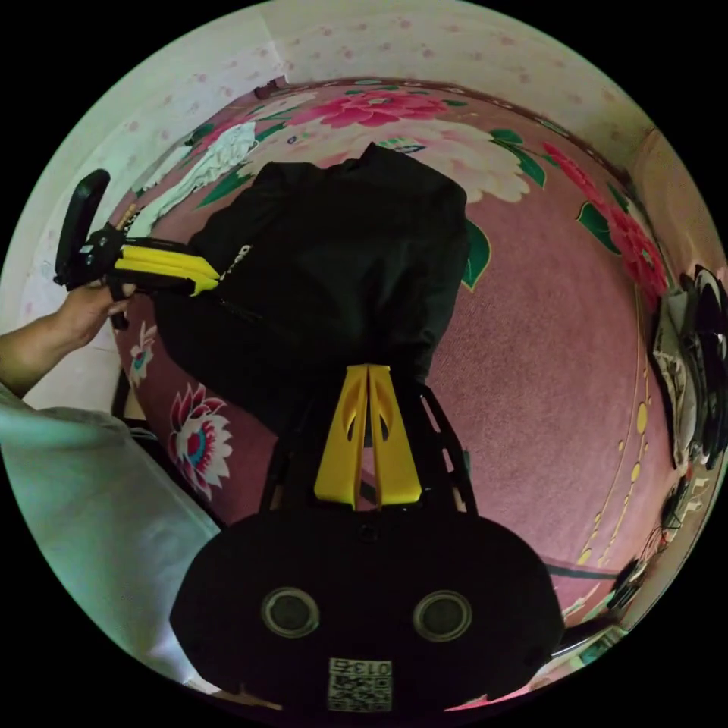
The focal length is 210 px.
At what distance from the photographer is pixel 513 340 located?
0.248 metres

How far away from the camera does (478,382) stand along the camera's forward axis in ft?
0.807

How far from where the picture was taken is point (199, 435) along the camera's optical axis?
0.279 meters

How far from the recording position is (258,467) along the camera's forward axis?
25.9 cm

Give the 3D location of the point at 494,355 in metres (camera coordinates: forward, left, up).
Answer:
(0.248, -0.170, 0.020)

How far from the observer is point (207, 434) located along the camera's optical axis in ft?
0.911

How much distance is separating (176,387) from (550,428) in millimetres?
624

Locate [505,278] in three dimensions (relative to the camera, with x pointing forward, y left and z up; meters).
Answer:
(0.262, -0.213, 0.139)

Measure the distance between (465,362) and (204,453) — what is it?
42.2 cm

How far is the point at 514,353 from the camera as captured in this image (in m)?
0.245

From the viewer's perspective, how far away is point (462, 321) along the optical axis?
0.260 m

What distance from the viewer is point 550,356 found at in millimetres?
237

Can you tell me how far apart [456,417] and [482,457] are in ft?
0.215

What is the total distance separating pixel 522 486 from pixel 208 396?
1.620 feet

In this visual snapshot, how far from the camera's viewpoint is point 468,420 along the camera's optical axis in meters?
0.241

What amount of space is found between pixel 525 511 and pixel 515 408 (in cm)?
15.7

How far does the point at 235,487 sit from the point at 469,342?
0.401 m

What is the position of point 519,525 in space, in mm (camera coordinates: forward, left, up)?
(205, -223, -224)
